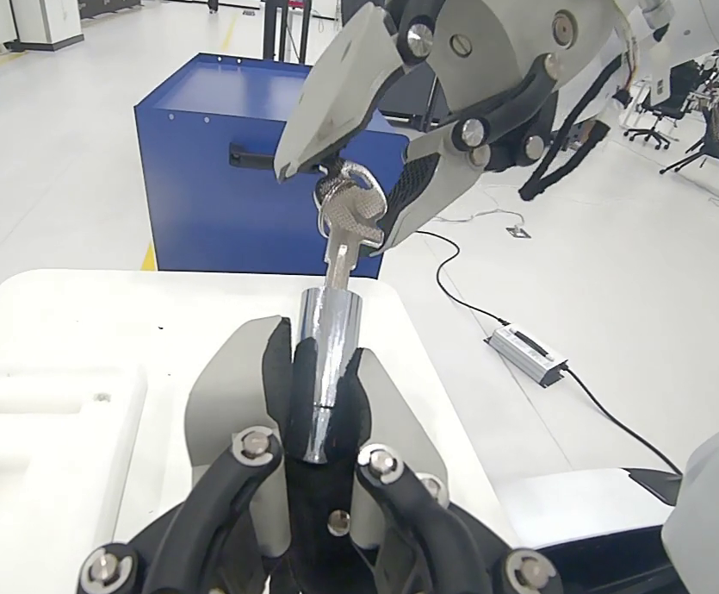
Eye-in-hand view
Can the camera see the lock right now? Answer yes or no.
yes
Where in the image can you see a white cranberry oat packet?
not in this picture
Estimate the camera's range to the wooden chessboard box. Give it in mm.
not in view
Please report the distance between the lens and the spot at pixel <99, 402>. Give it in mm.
373mm
